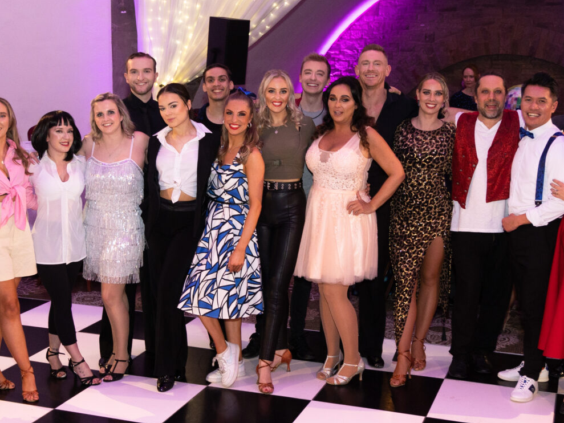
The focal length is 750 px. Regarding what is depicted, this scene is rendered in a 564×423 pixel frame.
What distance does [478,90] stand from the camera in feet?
11.2

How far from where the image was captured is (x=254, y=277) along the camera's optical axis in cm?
347

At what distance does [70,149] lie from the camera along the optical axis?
3459mm

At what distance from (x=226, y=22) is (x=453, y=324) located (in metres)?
2.55

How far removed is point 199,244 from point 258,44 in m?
5.15

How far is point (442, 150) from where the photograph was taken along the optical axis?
3433 millimetres

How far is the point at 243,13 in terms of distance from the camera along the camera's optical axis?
5233mm

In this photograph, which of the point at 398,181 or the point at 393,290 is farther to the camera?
the point at 393,290

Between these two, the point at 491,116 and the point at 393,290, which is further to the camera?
the point at 393,290

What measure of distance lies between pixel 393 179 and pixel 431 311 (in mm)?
730

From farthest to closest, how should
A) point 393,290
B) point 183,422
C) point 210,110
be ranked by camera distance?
point 393,290, point 210,110, point 183,422

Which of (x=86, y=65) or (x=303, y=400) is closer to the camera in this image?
(x=303, y=400)

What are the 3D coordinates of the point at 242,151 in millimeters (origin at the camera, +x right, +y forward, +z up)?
(-181, 3366, 269)

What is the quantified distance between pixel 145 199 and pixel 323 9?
5.82m

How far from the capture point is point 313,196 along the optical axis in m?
3.48

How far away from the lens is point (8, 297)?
10.8 feet

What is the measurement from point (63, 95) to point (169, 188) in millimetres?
3183

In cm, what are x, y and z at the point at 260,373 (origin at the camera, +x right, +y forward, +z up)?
(-10, 350, -76)

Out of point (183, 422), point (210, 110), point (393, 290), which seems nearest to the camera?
point (183, 422)

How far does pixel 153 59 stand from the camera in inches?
163

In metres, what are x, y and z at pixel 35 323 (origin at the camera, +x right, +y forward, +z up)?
(-1.52, 4.57, -0.69)

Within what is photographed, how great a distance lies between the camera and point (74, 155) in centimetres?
350

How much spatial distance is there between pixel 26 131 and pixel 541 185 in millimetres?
4447
